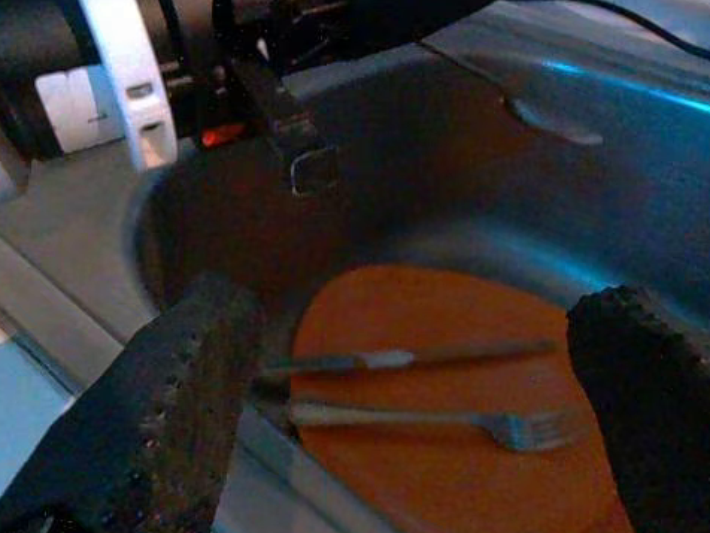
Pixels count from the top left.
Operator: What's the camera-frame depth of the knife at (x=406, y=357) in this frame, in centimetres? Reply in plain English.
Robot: The knife at (x=406, y=357) lies at roughly 39.7 centimeters from the camera.
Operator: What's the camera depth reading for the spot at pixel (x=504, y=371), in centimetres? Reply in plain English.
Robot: The spot at pixel (x=504, y=371) is at a depth of 39.3 centimeters.
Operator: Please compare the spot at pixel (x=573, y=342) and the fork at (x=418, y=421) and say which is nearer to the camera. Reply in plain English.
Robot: Of the fork at (x=418, y=421) and the spot at pixel (x=573, y=342), the one nearer the lens is the spot at pixel (x=573, y=342).
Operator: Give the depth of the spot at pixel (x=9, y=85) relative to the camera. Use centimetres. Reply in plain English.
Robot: From the lens, the spot at pixel (x=9, y=85) is about 11.8 centimeters away.
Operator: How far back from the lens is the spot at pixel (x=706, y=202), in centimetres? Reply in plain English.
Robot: The spot at pixel (x=706, y=202) lies at roughly 38.3 centimeters from the camera.
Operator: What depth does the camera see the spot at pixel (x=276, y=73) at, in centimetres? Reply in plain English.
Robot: The depth at the spot at pixel (x=276, y=73) is 15.0 centimeters.
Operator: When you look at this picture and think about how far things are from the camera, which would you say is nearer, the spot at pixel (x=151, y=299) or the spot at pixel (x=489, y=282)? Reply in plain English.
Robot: Of the spot at pixel (x=151, y=299) and the spot at pixel (x=489, y=282), the lower depth value goes to the spot at pixel (x=151, y=299).
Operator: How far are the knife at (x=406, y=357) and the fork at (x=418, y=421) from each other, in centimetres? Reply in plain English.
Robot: Measured in 3D, the distance from the knife at (x=406, y=357) to the fork at (x=418, y=421) is 4.7 centimeters.
